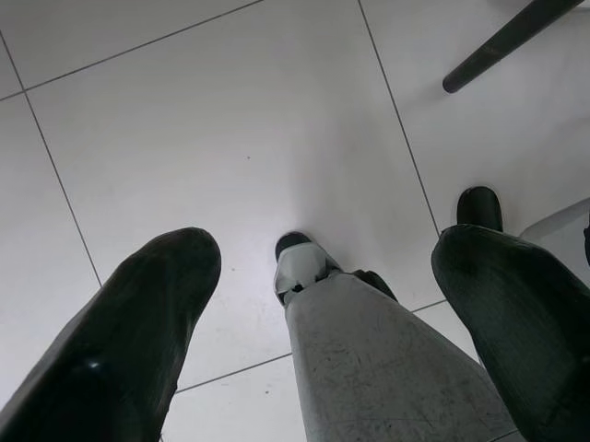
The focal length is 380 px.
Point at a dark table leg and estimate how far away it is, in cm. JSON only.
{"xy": [517, 34], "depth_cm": 41.2}
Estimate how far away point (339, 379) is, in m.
0.136
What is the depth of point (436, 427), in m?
0.102
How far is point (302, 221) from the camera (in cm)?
62.3
